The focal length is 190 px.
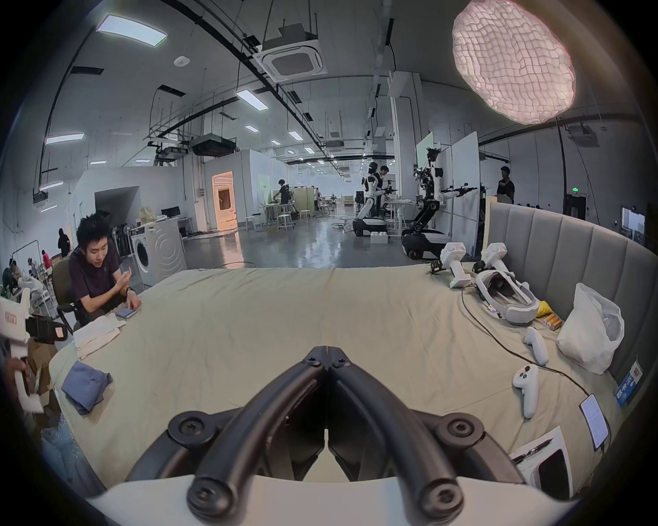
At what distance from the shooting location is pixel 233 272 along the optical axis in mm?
1033

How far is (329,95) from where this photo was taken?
4903 millimetres

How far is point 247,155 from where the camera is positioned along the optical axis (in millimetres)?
5897

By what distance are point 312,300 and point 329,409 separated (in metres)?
0.62

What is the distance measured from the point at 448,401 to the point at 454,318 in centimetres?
30.8

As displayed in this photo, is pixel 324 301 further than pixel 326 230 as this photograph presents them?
No

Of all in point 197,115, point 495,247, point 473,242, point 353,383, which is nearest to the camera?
point 353,383

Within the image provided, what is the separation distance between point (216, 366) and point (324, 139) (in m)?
8.17

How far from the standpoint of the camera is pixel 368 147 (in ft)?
20.58

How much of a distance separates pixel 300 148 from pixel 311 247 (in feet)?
17.39

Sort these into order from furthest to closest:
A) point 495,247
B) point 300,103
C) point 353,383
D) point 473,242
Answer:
point 300,103 → point 473,242 → point 495,247 → point 353,383

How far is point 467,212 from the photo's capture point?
7.560 feet

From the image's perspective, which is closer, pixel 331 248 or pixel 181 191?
pixel 331 248

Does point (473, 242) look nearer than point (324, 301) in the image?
No

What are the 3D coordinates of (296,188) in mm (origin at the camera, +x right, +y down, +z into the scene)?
(-1165, -2652, 6484)

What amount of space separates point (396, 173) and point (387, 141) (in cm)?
199.4

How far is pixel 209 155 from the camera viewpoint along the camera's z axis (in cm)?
555.4

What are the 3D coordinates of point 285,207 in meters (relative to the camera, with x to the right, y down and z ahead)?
(-1.473, -1.901, 6.292)

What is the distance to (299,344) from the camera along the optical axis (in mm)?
477

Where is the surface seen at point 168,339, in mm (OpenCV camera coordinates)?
(-517, 246, 452)

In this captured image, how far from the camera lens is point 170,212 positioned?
5.20m

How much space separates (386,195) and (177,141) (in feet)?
23.41

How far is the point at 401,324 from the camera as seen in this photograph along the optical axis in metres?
0.53
